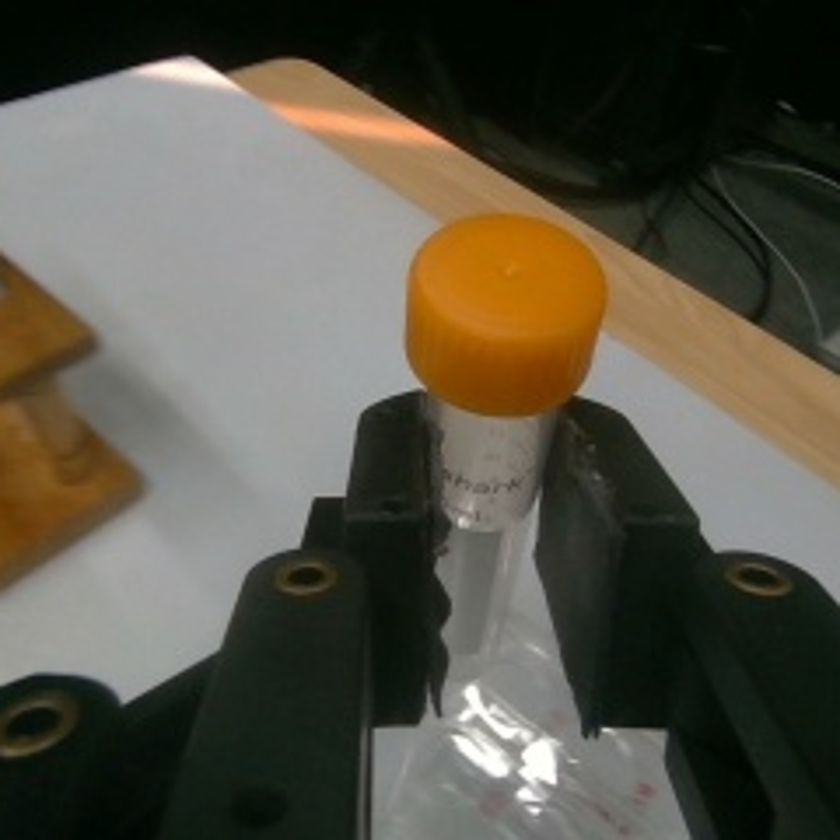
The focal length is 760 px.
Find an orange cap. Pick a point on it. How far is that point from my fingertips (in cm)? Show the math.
Where the fingertips would meet: pixel (471, 463), depth ≈ 11.2 cm
Orange cap: pixel (509, 292), depth ≈ 6.4 cm
Forward = object depth - fingertip depth = 6.4 - 11.2 = -4.8 cm
Right of the fingertips ≈ -0.1 cm
Down from the fingertips ≈ -1.7 cm
Straight-line distance = √(forward² + right² + down²) = √((-4.8)² + (-0.1)² + (-1.7)²) = 5.1 cm
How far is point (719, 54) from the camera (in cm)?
146.4
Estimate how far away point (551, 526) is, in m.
0.09
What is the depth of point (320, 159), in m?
0.48
